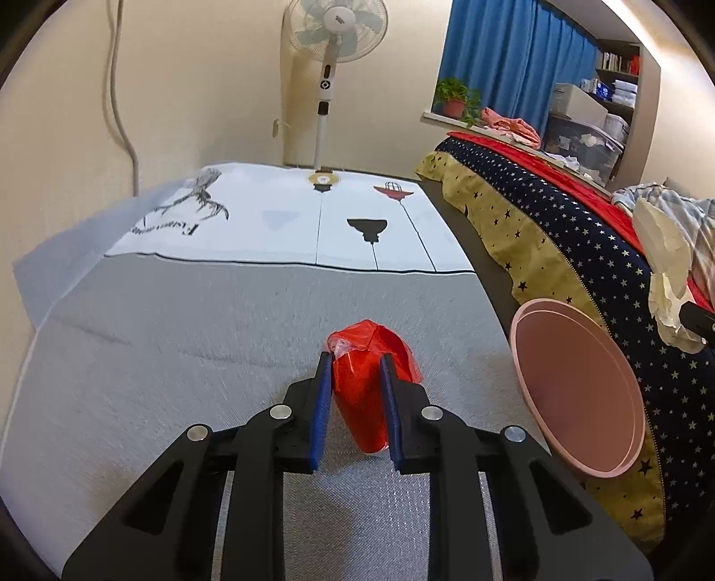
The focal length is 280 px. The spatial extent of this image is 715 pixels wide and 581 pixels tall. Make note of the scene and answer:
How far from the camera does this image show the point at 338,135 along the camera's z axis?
4.325 ft

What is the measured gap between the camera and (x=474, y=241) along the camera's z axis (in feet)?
2.321

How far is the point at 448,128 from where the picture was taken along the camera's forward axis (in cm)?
132.4

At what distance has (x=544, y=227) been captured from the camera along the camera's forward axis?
431 millimetres

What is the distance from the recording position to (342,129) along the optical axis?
1.299 metres

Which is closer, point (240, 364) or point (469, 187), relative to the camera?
point (240, 364)

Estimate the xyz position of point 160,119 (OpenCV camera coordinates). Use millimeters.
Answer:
(-317, -277, 292)

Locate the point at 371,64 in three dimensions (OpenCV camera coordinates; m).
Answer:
(0.071, -1.169, 1.057)

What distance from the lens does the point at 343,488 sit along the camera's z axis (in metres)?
0.127

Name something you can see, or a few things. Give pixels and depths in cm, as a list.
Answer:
- crumpled red plastic bag [366,379]: 11.0 cm
- white printed cloth [286,223]: 34.6 cm
- grey mat [178,357]: 17.2 cm

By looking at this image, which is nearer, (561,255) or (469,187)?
(561,255)

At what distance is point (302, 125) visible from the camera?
1261mm

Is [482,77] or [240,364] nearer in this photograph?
[240,364]

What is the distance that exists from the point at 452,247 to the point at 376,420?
0.954 ft

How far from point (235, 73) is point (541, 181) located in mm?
793

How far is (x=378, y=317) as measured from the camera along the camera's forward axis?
0.236 meters

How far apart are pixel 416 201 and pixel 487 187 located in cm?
32.5

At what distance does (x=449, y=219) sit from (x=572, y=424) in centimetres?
72.8
